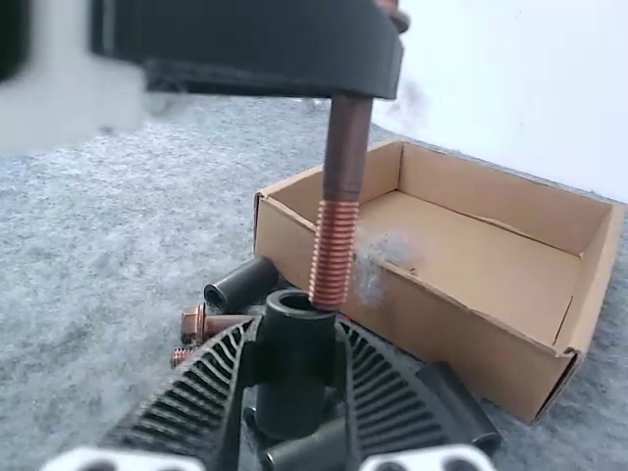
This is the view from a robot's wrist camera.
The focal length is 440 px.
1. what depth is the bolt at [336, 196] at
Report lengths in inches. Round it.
About 4 inches.
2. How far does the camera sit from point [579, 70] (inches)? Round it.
About 14 inches.
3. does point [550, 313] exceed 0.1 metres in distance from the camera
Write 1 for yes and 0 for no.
1
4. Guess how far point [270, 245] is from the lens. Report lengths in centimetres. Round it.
About 22 centimetres.
